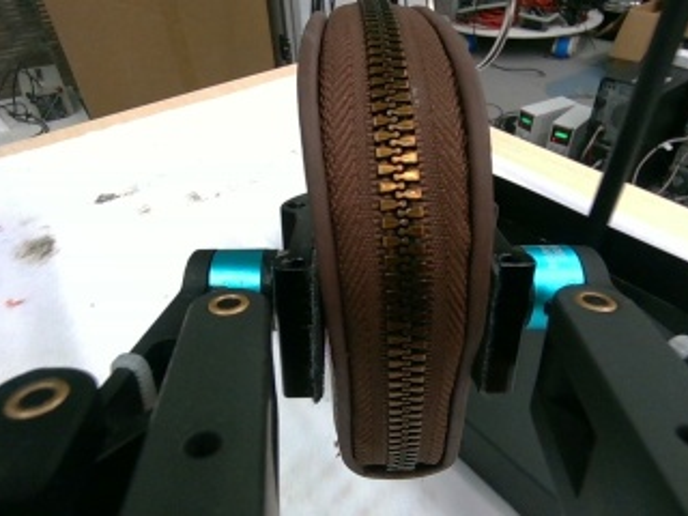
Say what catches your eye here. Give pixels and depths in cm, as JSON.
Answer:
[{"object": "brown zippered pouch", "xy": [392, 216], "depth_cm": 7.7}]

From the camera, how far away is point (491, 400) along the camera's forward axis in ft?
0.696

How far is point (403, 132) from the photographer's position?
77mm

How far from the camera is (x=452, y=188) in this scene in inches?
3.07

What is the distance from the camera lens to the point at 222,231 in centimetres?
32.8

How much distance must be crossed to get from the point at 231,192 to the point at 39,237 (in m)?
0.139

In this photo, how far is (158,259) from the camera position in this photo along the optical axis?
1.008 ft

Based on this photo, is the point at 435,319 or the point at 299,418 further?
the point at 299,418

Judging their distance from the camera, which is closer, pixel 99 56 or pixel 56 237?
pixel 56 237

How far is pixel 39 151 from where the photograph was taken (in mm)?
442

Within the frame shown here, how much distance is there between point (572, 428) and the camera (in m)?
0.072

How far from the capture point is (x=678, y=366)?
0.061 metres

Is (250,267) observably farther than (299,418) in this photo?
No

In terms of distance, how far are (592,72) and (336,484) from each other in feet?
9.080

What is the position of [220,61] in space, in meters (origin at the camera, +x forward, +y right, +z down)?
(1.692, -0.448, -0.715)

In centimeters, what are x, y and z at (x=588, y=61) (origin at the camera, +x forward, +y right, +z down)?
(251.6, 132.9, -107.2)

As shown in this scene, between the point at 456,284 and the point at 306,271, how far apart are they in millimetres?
26

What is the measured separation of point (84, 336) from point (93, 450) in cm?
23.2
